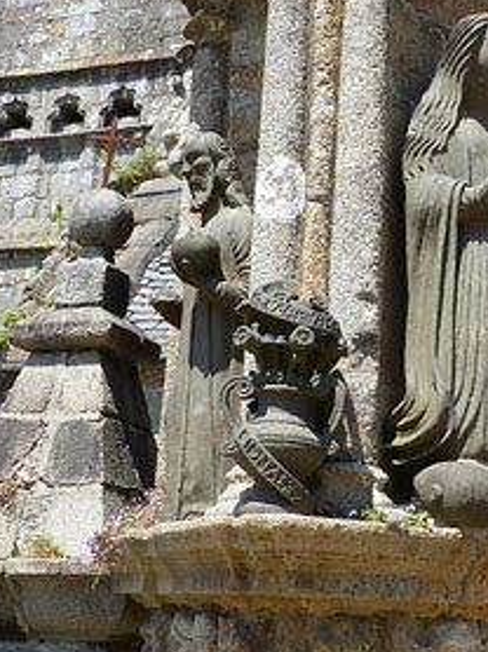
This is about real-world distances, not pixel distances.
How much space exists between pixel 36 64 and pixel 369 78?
60.8 ft

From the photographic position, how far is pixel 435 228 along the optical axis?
11.0 feet

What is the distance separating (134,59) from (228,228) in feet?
53.4

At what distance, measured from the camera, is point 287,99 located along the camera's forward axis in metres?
3.70

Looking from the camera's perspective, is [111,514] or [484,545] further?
[111,514]

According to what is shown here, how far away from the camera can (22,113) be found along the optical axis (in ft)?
68.8

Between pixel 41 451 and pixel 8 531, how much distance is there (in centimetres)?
41

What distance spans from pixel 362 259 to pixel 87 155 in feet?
55.2

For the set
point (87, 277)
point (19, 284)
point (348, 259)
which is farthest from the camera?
point (19, 284)

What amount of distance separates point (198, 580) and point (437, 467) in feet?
2.53

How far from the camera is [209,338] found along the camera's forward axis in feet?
13.5

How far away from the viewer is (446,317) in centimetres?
326

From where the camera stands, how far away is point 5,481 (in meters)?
5.23

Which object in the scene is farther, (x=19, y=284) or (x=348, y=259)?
(x=19, y=284)

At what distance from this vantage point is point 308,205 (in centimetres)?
359

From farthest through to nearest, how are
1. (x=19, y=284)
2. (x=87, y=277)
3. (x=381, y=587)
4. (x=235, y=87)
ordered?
(x=19, y=284)
(x=87, y=277)
(x=235, y=87)
(x=381, y=587)

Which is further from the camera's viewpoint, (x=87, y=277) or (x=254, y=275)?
(x=87, y=277)

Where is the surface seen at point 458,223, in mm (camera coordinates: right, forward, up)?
(690, 3356, 329)

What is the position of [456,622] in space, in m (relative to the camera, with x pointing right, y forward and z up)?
(0.61, 3.00, -0.85)

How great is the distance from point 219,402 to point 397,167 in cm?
109

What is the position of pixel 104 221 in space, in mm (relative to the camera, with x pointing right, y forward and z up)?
(-780, 6087, 591)

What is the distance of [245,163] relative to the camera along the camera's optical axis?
4471 millimetres

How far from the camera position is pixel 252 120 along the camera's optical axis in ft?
14.8
